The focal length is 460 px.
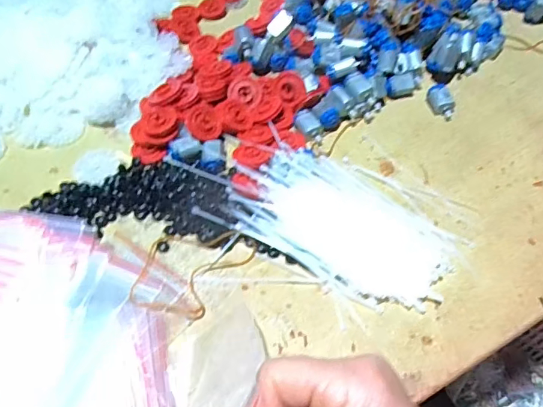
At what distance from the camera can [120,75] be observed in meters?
0.431

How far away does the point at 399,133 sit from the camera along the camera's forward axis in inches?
16.62

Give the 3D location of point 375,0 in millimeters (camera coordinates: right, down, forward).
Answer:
(104, -203, 458)

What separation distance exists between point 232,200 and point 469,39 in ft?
0.940

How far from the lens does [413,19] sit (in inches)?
17.94

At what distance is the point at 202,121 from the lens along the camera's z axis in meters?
0.399

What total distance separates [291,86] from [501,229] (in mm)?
218

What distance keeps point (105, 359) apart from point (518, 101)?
1.383 feet

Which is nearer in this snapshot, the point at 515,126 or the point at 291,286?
the point at 291,286

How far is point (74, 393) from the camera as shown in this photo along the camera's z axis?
0.293 m

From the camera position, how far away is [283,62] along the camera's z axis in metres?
0.463

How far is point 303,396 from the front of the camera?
203 mm

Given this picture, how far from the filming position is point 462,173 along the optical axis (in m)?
0.393

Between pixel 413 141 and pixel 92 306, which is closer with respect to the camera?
pixel 92 306

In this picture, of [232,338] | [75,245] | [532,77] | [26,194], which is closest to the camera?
[232,338]

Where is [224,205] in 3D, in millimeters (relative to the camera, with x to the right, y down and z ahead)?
(-36, 1, 356)

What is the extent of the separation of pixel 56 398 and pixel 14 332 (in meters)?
0.057

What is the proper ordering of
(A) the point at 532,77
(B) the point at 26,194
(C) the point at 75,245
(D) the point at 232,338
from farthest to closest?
(A) the point at 532,77, (B) the point at 26,194, (C) the point at 75,245, (D) the point at 232,338

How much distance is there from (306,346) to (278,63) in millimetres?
284

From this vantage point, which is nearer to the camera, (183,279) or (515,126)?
(183,279)

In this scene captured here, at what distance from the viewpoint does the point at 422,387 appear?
29.1cm

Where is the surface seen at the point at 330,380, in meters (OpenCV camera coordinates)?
(0.026, 0.078, 0.201)

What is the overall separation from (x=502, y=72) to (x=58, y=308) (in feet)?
1.503
